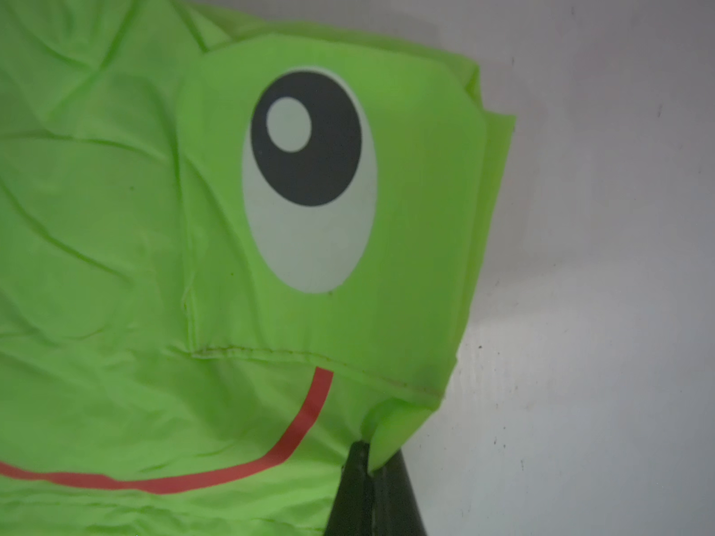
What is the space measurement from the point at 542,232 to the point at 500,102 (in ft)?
0.165

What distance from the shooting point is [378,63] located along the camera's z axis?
9.7 centimetres

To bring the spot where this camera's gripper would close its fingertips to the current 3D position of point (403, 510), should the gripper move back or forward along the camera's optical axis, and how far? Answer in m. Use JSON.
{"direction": "back", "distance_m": 0.029}

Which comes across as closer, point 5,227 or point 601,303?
point 5,227

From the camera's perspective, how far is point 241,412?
4.69 inches

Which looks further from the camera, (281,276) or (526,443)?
(526,443)

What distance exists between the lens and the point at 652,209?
132 mm

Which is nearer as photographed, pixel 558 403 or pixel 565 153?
pixel 565 153

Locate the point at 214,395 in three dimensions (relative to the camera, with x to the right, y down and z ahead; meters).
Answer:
(-0.058, 0.048, 0.117)

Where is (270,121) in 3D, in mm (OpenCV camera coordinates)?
(-29, -45, 99)

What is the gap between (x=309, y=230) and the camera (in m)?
0.108

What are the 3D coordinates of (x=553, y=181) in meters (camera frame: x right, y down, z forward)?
(0.076, -0.031, 0.122)

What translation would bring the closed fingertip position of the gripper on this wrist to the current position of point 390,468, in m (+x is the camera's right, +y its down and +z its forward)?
(0.008, -0.005, -0.016)

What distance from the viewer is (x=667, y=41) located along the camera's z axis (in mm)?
118

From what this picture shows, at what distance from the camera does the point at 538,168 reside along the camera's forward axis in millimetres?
120

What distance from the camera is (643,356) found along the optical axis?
0.151 meters

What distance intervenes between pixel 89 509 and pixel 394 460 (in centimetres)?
14.5

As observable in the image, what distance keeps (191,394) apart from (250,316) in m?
0.038

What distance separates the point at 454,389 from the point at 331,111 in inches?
4.69

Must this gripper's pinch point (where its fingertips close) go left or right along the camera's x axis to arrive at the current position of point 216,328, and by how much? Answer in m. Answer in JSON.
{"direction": "left", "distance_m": 0.054}

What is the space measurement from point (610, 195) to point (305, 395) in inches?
5.68

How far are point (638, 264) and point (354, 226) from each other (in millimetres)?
126

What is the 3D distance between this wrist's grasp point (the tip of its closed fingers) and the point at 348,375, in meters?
0.029

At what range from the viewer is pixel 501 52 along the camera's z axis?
4.35 inches

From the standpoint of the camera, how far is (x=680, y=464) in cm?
17.6
